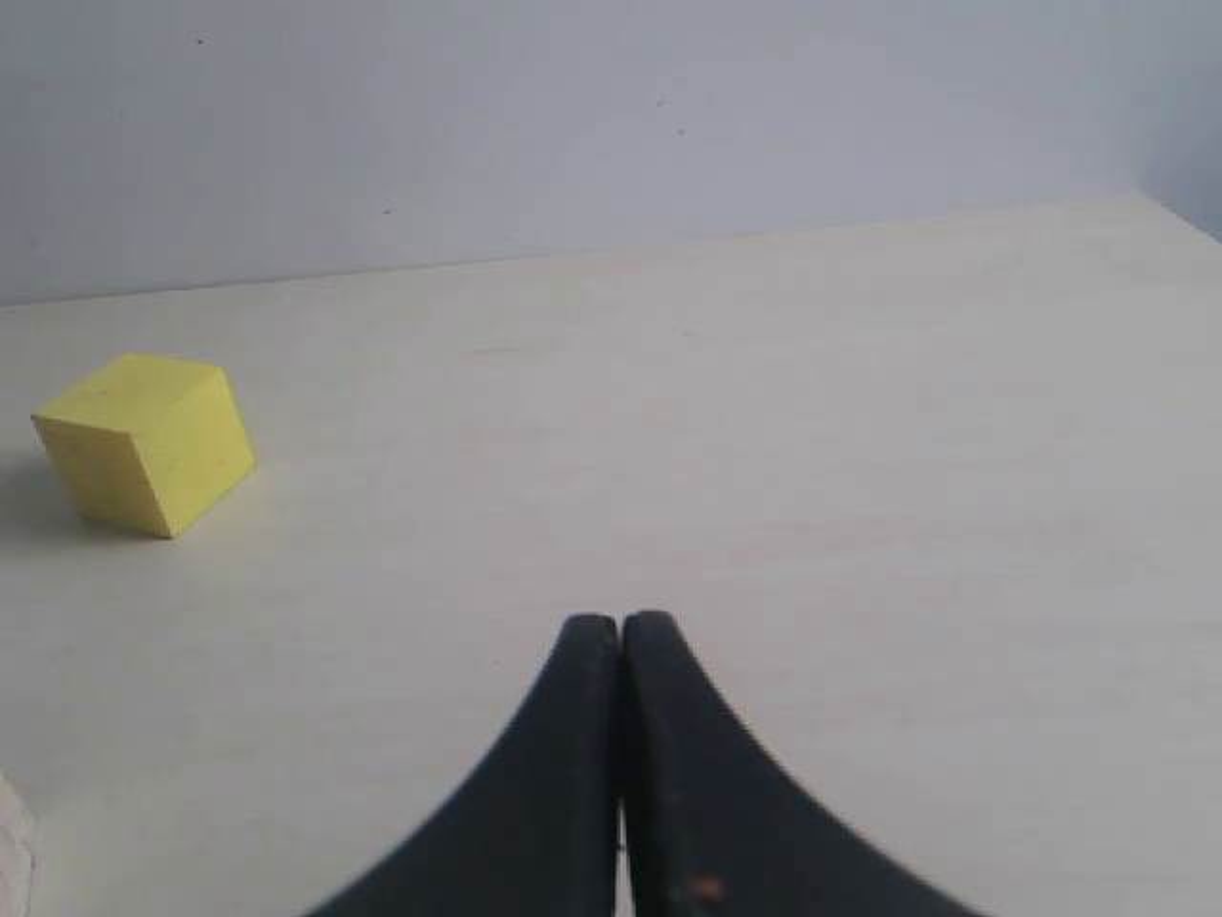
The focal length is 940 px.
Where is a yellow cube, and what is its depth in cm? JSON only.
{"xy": [146, 440], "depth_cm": 41.7}
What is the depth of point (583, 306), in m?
0.619
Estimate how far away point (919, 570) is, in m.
0.392
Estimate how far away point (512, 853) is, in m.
0.067
